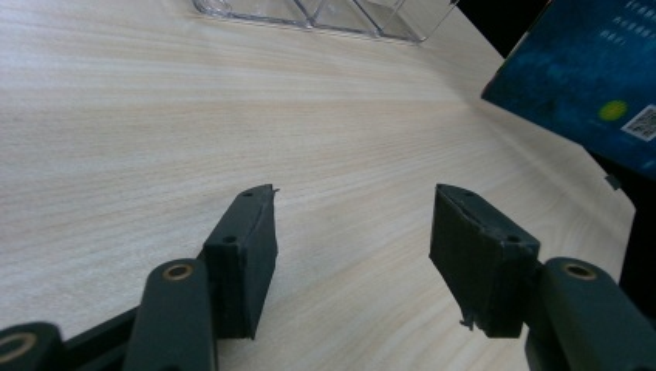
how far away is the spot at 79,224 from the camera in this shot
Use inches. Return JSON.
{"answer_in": 3.6}

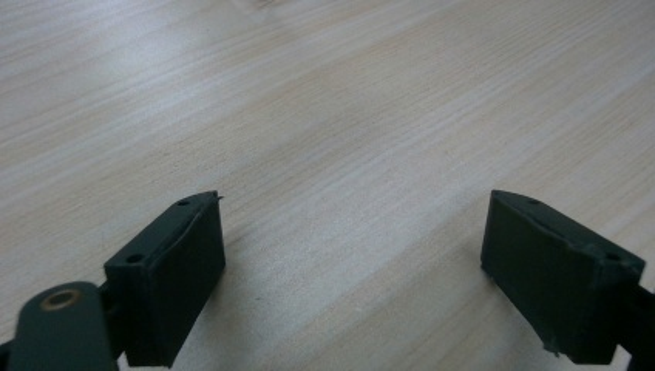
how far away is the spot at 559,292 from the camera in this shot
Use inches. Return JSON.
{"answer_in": 2.6}

